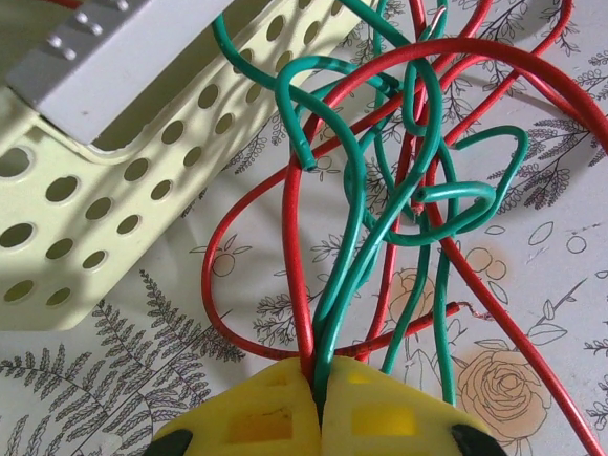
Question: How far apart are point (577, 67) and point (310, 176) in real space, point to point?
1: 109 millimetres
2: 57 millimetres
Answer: 1

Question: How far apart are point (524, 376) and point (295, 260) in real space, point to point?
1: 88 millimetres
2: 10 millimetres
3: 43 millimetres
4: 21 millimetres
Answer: 1

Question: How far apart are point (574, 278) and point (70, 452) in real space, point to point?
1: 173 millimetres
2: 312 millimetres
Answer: 1

